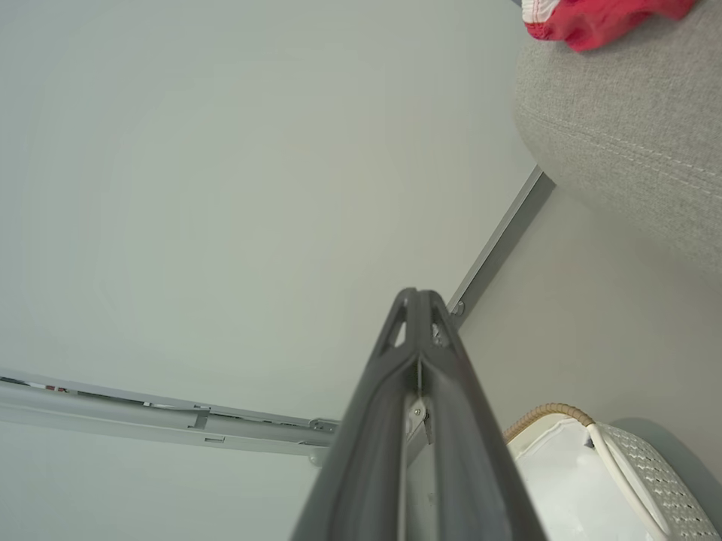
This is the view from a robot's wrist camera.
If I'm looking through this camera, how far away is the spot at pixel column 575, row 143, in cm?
Roughly 24.5 cm.
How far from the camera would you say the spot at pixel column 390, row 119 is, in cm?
Roughly 58.9 cm.
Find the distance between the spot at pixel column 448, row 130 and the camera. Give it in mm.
Roughly 602 mm.
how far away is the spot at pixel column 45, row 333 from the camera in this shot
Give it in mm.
Roughly 731 mm.
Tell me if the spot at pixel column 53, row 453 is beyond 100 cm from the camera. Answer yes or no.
No.
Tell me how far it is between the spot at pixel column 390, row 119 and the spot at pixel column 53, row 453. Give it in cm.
Roughly 79.8 cm.
